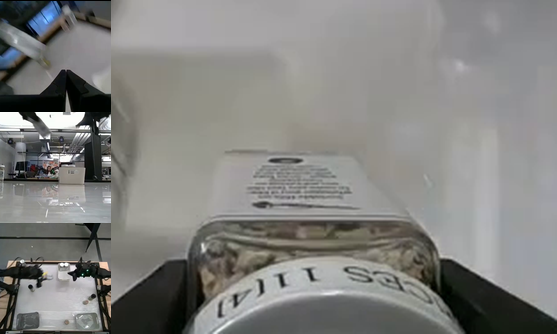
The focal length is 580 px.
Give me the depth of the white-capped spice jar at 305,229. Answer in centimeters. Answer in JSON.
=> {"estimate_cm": 9.8}
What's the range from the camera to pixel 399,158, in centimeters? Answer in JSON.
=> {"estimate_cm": 43.4}
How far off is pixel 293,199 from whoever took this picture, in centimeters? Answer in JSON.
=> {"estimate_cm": 11.1}
